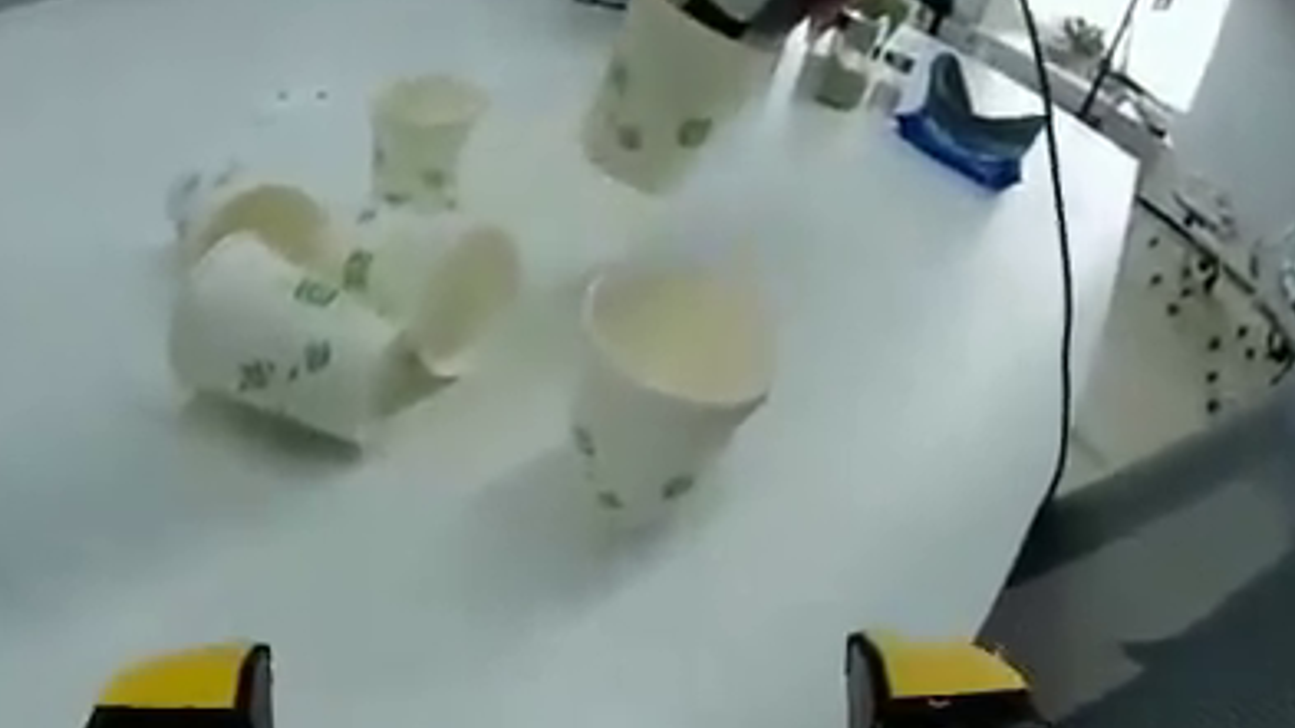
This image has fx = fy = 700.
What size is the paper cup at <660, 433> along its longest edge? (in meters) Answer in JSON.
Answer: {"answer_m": 0.093}
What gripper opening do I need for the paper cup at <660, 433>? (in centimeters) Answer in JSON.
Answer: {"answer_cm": 5.9}
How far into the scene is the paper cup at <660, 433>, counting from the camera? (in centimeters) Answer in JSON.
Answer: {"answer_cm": 22.6}
